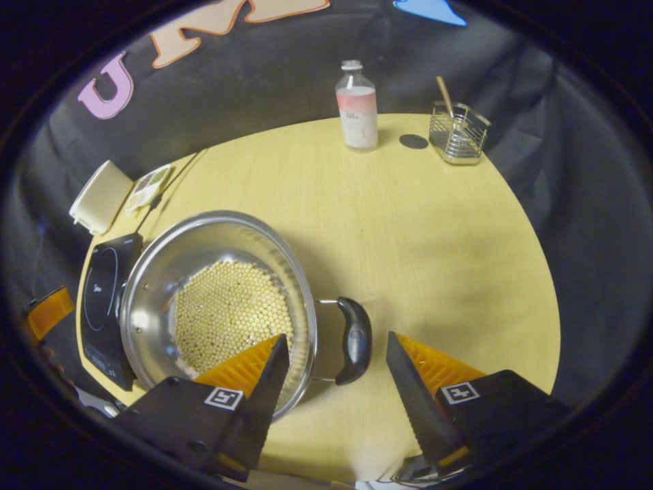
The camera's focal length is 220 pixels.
The distance from the camera to the surface at (x=274, y=89) is 35 cm.
The distance from the camera to the surface at (x=286, y=367) is 13 cm.
The distance from the camera to the surface at (x=495, y=301) is 19 cm.
